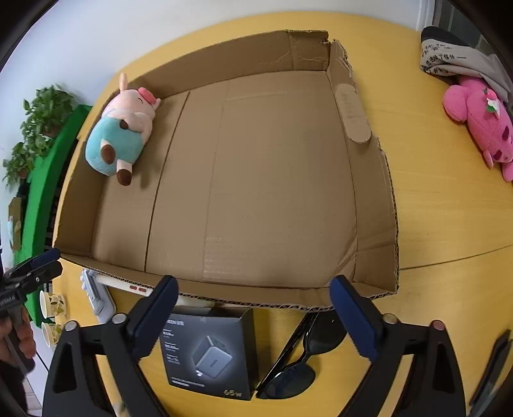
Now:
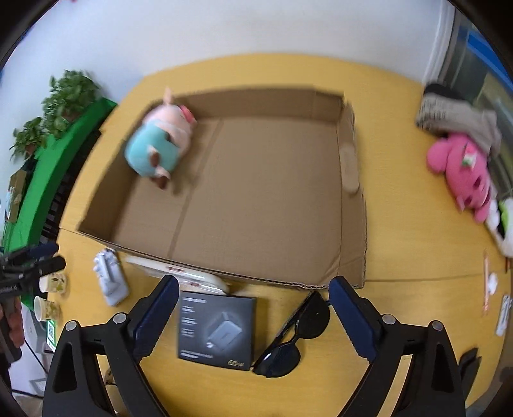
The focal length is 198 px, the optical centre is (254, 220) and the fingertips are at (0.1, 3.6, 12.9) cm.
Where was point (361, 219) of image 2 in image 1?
[383, 180]
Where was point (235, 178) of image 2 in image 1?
[206, 155]
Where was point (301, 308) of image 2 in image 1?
[310, 319]
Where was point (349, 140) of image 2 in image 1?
[346, 79]
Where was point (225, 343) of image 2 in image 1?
[216, 372]
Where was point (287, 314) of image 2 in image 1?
[293, 326]
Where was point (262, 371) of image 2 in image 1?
[270, 392]
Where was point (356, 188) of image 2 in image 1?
[367, 135]
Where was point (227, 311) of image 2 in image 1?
[211, 335]
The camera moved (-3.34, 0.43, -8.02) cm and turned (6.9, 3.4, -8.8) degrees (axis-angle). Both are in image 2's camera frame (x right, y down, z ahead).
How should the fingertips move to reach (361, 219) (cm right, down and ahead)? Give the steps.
Match in image 1: (383, 180)
Lens distortion: too large to triangulate
Estimated depth ≈ 21.8 cm
Right of the camera ≈ 13.2 cm
Down from the camera ≈ -0.1 cm
Offset = (right, down, depth) - fingertips = (13.2, -0.1, 21.8) - (0.1, 3.6, 12.9) = (13.1, -3.7, 8.9) cm
Between the fingers? no
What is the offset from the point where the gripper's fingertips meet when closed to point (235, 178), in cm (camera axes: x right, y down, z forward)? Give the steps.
Match in image 1: (206, 155)
Lens distortion: small
With the camera's turn undone = (206, 155) rotated by (-6.9, -3.4, 8.8) degrees = (204, 172)
Disparity in x = 204 - 235 = -31 px
Pixels from centre = 204 - 254 = -50 px
Depth = (focal length · move right - pixels from centre · move ahead) / disparity = (198 · (-3.34) - (-50) · (-8.02)) / (-31) = (-661.32 - 401) / (-31) = -1062.32 / (-31) = 34.3 cm
Right of the camera = (x - centre x) · depth / focal length = (235 - 254) · 34.3 / 198 = -3.3 cm
Down from the camera = (y - centre y) · depth / focal length = (178 - 220) · 34.3 / 198 = -7.3 cm
Offset = (right, down, depth) - fingertips = (-3.3, -7.3, 34.3) - (0.1, 3.6, 12.9) = (-3.4, -10.9, 21.4) cm
Between the fingers? no
